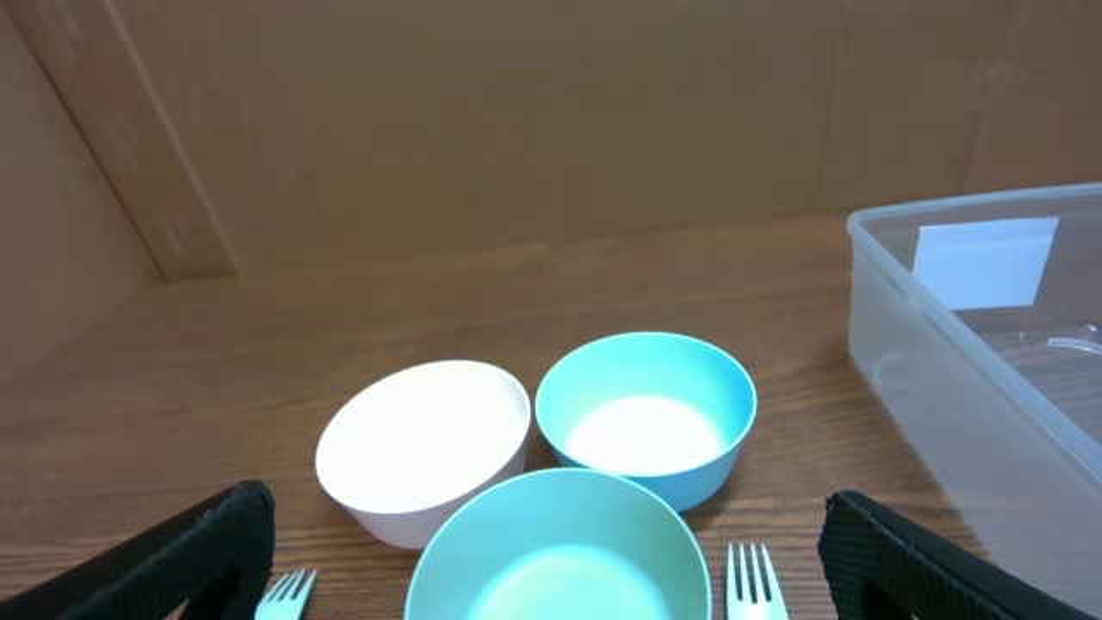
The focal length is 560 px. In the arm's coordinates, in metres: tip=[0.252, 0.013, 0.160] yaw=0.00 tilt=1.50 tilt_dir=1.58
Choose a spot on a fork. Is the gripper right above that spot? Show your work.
Fork: at (284, 591)
Where the gripper would land: below the image
Error right in the image ≈ -0.154 m
Error up in the image ≈ 0.102 m
Image right, in the arm's axes = (cos(yaw), sin(yaw)) = (cos(0.00), sin(0.00)) = (1.000, 0.000)
Image up, in the arm's axes = (-sin(yaw), cos(yaw)) = (0.000, 1.000)
Move = error right * image right + error up * image up = -0.154 * (1.000, 0.000) + 0.102 * (0.000, 1.000) = (-0.154, 0.102) m
Target = tip + move = (0.252, 0.013) + (-0.154, 0.102) = (0.098, 0.115) m
Length of the move = sqrt((-0.154)^2 + 0.102^2) = 0.185 m
Lined up (within 0.02 m)? 0.185 >= 0.02, so no
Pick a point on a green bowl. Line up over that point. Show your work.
Green bowl: at (569, 545)
Where the gripper would land: below the image
Error right in the image ≈ -0.011 m
Error up in the image ≈ 0.113 m
Image right, in the arm's axes = (cos(yaw), sin(yaw)) = (cos(0.00), sin(0.00)) = (1.000, 0.000)
Image up, in the arm's axes = (-sin(yaw), cos(yaw)) = (0.000, 1.000)
Move = error right * image right + error up * image up = -0.011 * (1.000, 0.000) + 0.113 * (0.000, 1.000) = (-0.011, 0.113) m
Target = tip + move = (0.252, 0.013) + (-0.011, 0.113) = (0.241, 0.126) m
Length of the move = sqrt((-0.011)^2 + 0.113^2) = 0.114 m
Lined up to begin with (within 0.02 m)? 0.114 >= 0.02, so no
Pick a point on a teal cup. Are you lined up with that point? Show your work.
Teal cup: at (648, 396)
Where the gripper would land: below the image
Error right in the image ≈ 0.044 m
Error up in the image ≈ 0.227 m
Image right, in the arm's axes = (cos(yaw), sin(yaw)) = (cos(0.00), sin(0.00)) = (1.000, 0.000)
Image up, in the arm's axes = (-sin(yaw), cos(yaw)) = (0.000, 1.000)
Move = error right * image right + error up * image up = 0.044 * (1.000, 0.000) + 0.227 * (0.000, 1.000) = (0.044, 0.227) m
Target = tip + move = (0.252, 0.013) + (0.044, 0.227) = (0.296, 0.240) m
Length of the move = sqrt(0.044^2 + 0.227^2) = 0.231 m
Lined up (within 0.02 m)? 0.231 >= 0.02, so no
